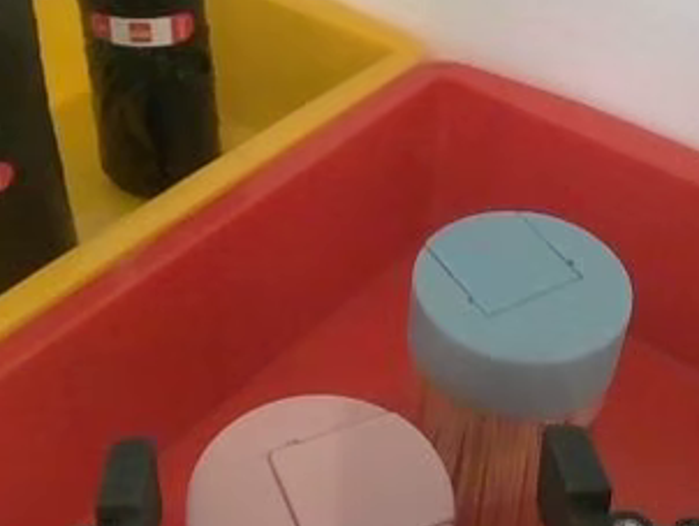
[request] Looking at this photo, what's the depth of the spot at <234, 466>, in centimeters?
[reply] 17.1 centimeters
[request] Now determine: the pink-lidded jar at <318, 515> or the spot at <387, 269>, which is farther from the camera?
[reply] The spot at <387, 269>
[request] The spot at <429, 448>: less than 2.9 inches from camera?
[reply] No
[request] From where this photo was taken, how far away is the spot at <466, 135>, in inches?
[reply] 12.2 inches
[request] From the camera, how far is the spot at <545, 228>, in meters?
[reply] 0.222 meters
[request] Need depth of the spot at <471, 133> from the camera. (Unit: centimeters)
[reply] 30.9 centimeters
